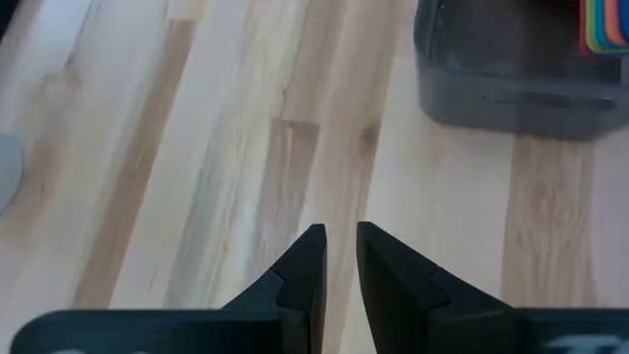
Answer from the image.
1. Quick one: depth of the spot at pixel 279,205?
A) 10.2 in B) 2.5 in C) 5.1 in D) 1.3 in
A)
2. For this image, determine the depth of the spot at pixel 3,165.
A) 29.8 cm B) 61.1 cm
A)
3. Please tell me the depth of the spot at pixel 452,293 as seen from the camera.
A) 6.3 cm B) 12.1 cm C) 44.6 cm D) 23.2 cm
A)
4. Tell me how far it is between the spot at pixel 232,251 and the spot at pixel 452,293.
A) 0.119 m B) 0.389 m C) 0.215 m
C)
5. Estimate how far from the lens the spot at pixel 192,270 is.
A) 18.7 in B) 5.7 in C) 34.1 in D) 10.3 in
D)
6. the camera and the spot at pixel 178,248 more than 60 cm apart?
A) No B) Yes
A)
